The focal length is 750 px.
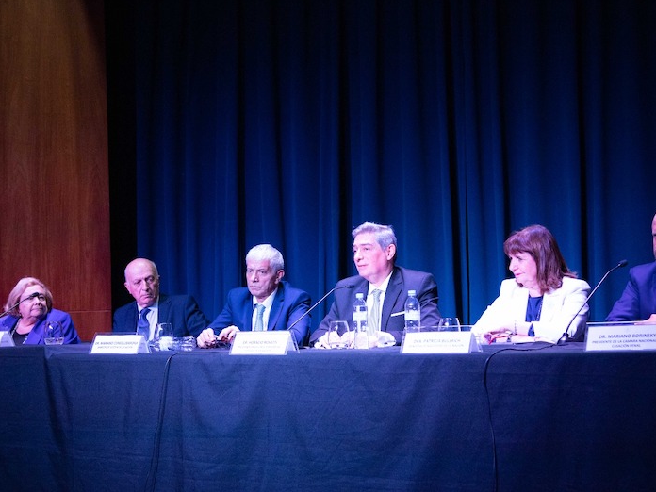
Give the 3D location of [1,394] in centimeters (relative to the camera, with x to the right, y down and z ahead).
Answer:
(-123, 56, 283)

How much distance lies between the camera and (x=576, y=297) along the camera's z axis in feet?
10.9

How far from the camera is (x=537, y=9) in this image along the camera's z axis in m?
4.75

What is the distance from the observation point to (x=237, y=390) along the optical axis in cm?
248

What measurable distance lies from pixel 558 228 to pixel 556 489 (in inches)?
112

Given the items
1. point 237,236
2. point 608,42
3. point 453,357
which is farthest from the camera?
point 237,236

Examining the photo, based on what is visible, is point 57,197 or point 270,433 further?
point 57,197

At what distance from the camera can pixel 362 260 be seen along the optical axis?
3.49 metres

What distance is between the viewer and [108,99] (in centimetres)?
579

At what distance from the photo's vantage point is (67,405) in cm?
273

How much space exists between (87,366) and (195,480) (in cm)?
59

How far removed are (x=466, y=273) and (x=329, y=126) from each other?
138 centimetres

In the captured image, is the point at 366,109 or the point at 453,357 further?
the point at 366,109

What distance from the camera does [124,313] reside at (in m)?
4.27

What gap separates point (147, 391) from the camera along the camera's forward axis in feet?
8.56

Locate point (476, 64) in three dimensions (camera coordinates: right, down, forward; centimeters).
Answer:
(97, -118, 492)

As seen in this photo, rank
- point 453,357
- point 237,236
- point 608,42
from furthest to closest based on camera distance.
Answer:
1. point 237,236
2. point 608,42
3. point 453,357

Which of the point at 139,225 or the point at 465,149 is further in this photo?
the point at 139,225

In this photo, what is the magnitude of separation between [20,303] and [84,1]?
2.41 metres

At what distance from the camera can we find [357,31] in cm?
521

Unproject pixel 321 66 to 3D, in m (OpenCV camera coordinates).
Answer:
(-0.04, -1.26, 5.29)

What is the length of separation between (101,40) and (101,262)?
1602 millimetres

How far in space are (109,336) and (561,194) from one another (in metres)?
3.01
